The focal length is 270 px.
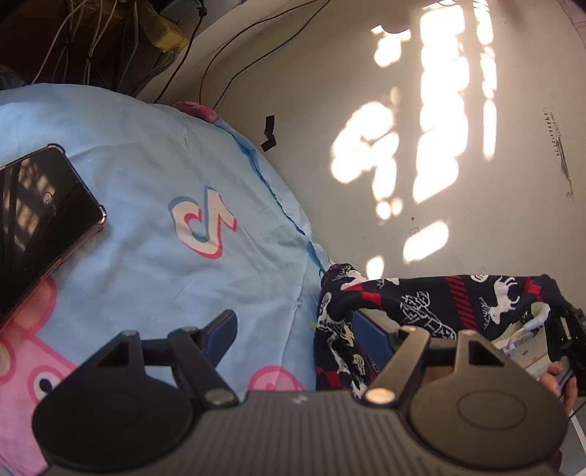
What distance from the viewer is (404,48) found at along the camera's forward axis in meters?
0.419

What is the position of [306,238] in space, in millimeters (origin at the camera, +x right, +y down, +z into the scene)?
(15, -26, 509)

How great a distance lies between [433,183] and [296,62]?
384 mm

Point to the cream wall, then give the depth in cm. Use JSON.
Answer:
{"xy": [402, 110], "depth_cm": 47.8}

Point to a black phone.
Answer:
(37,219)

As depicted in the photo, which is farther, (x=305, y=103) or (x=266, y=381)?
(x=305, y=103)

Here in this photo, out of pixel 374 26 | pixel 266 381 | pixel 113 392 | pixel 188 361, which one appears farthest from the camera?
pixel 374 26

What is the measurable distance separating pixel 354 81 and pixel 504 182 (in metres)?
0.414

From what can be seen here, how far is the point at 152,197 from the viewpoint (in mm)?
206

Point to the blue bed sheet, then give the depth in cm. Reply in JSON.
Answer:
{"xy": [147, 256], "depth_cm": 17.6}

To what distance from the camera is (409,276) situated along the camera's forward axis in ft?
2.029

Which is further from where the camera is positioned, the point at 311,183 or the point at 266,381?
the point at 311,183

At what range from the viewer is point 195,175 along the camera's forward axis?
0.285m

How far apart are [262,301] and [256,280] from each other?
0.081ft

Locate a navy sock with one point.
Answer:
(438, 297)

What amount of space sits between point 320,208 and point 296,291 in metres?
0.262

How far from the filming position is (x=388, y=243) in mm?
595

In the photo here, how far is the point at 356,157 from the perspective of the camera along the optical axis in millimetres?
532

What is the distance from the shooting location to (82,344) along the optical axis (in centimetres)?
10.3

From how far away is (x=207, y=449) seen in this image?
4.1cm

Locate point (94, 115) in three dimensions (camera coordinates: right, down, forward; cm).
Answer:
(-18.3, -12.3, 17.1)
